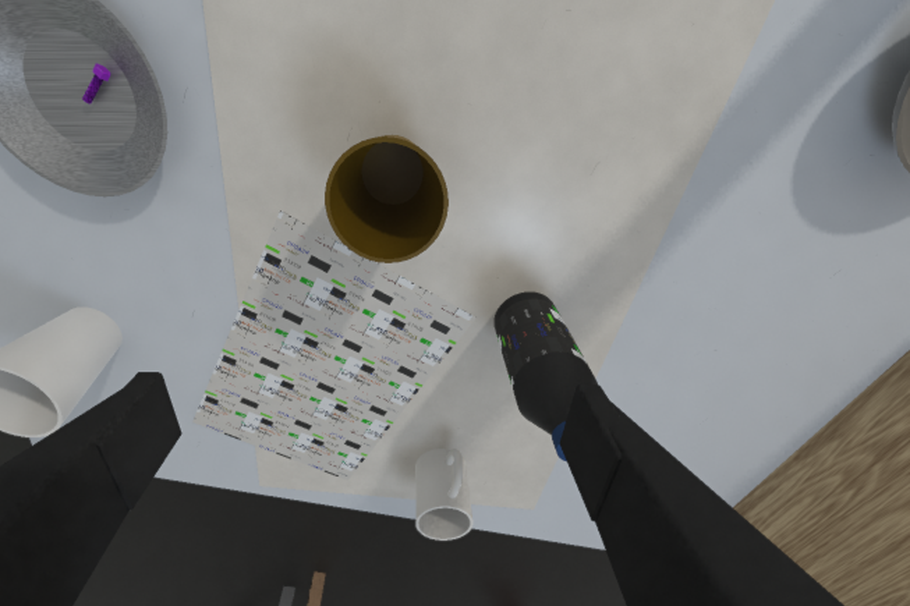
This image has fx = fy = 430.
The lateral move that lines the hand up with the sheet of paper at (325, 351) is 8.1 cm to the left.
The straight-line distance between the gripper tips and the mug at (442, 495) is 40.8 cm.
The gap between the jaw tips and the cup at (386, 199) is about 29.4 cm.
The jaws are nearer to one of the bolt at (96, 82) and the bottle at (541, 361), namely the bottle.
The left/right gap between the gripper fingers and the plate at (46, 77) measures 26.0 cm to the left.
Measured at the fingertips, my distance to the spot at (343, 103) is 30.3 cm.
